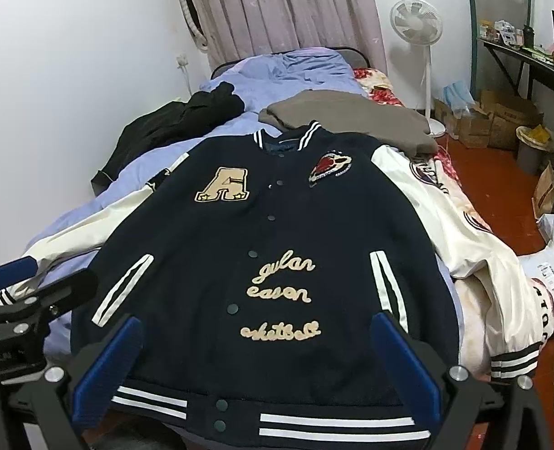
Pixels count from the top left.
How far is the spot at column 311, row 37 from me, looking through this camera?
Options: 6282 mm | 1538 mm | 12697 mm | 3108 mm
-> 1538 mm
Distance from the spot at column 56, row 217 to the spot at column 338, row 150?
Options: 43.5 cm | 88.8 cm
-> 88.8 cm
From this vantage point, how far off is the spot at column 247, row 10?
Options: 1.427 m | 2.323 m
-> 1.427 m
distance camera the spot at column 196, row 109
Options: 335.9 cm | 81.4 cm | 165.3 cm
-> 81.4 cm
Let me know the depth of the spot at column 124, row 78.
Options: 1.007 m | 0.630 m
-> 1.007 m
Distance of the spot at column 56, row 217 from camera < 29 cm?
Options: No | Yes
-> No
